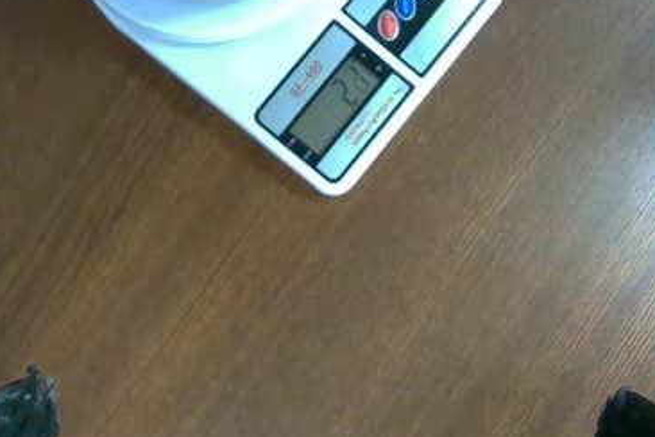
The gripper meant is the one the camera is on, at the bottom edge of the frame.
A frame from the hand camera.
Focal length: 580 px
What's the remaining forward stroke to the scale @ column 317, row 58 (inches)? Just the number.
9.3
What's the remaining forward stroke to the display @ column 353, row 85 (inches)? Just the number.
9.1
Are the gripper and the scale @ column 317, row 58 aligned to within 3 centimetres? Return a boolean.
true
